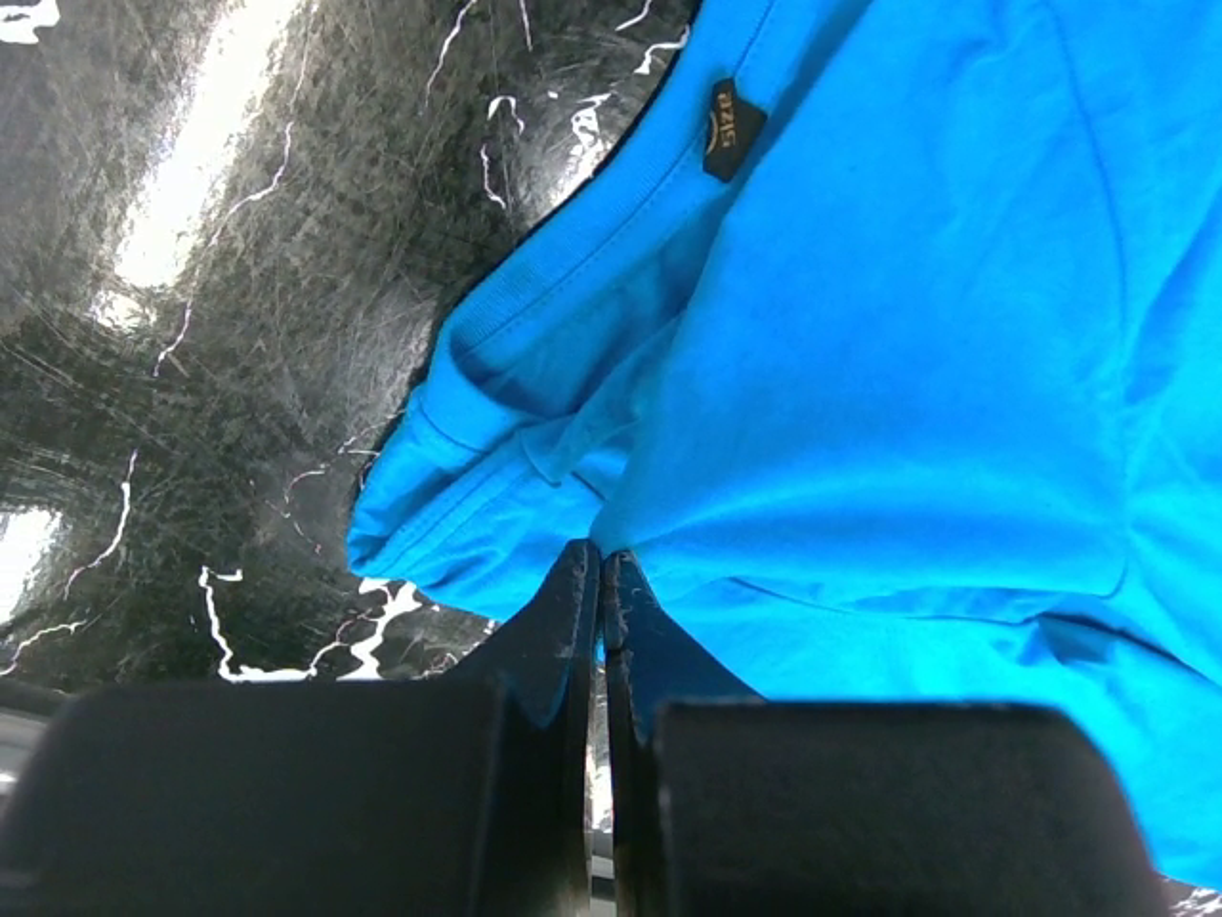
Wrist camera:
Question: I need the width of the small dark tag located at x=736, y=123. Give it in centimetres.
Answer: 1.1 cm.

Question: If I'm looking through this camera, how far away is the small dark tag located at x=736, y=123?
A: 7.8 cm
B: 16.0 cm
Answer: B: 16.0 cm

